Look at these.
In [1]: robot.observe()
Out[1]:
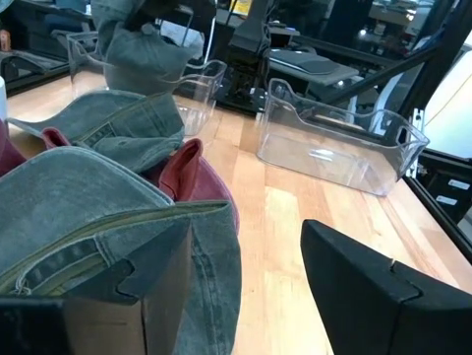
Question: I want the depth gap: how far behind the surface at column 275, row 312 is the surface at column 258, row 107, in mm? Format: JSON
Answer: {"estimate_mm": 453}

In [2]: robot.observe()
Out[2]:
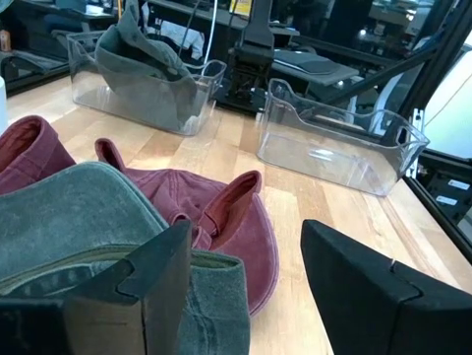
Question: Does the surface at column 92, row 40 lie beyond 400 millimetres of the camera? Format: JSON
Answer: {"estimate": true}

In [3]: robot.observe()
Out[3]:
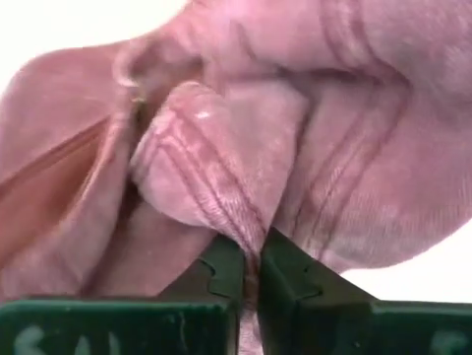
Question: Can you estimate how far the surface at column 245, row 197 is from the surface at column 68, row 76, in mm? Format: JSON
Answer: {"estimate_mm": 119}

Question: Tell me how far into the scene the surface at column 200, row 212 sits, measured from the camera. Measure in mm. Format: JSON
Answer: {"estimate_mm": 97}

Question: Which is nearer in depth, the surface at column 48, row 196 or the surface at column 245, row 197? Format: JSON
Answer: {"estimate": "surface at column 245, row 197"}

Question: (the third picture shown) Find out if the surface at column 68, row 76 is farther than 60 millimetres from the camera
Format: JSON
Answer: {"estimate": true}

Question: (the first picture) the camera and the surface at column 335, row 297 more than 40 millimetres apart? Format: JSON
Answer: {"estimate": true}

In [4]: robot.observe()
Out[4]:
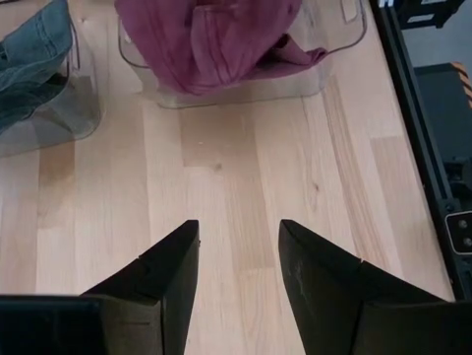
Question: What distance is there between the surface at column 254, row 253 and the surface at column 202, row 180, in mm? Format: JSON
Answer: {"estimate_mm": 107}

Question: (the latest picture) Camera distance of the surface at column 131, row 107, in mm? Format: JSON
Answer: {"estimate_mm": 423}

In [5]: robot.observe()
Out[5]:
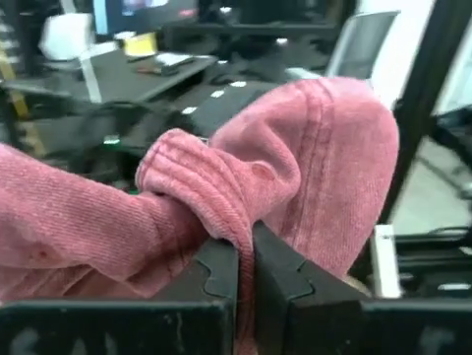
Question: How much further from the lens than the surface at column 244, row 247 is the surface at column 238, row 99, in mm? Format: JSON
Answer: {"estimate_mm": 1004}

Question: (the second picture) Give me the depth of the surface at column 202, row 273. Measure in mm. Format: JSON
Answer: {"estimate_mm": 163}

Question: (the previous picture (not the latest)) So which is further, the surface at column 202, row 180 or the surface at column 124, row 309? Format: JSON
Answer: {"estimate": "surface at column 202, row 180"}

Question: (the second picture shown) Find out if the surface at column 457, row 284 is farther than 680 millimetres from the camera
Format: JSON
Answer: {"estimate": false}

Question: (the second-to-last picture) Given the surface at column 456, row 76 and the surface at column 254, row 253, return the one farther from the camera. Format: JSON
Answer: {"estimate": "surface at column 456, row 76"}

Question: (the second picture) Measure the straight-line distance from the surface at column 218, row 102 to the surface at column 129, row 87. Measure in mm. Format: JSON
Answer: {"estimate_mm": 277}

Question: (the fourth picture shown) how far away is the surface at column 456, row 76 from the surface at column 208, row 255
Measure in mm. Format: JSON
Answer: {"estimate_mm": 1192}

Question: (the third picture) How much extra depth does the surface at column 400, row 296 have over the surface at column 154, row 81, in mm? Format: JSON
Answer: {"estimate_mm": 76}

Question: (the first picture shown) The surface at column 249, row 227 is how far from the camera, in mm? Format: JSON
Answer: {"estimate_mm": 364}

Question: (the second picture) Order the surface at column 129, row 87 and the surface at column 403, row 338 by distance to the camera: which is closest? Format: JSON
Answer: {"estimate": "surface at column 403, row 338"}

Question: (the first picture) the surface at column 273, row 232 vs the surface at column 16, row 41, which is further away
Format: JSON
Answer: {"estimate": "surface at column 16, row 41"}

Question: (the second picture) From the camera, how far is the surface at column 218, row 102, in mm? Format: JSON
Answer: {"estimate_mm": 730}

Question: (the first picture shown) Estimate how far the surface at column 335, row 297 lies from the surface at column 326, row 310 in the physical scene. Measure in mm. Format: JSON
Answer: {"estimate_mm": 8}

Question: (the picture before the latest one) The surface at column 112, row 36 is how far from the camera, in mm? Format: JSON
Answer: {"estimate_mm": 454}

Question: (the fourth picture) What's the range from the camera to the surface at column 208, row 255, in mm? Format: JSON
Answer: {"estimate_mm": 371}

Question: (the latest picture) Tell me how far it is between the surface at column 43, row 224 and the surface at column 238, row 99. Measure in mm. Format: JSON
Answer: {"estimate_mm": 1041}

